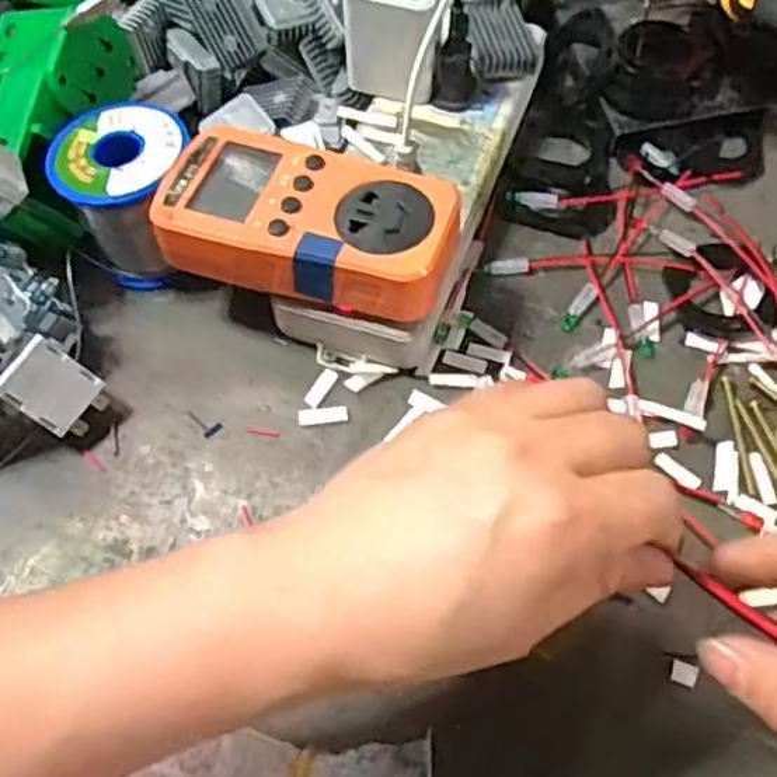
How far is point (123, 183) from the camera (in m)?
0.379
